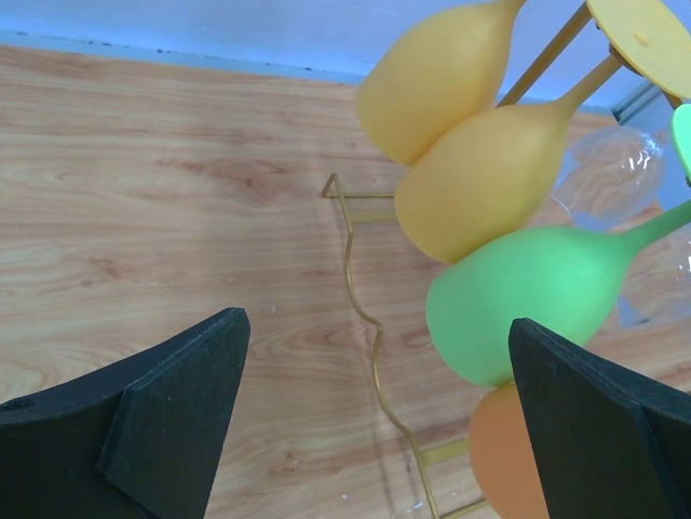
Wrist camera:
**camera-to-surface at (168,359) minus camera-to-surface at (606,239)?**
approx. -118 mm

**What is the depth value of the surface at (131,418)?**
approx. 83 mm

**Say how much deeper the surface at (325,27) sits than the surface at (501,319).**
approx. 329 mm

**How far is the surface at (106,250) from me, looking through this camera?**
approx. 414 mm

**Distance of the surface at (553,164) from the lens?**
approx. 250 mm

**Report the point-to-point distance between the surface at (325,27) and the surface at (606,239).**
approx. 464 mm

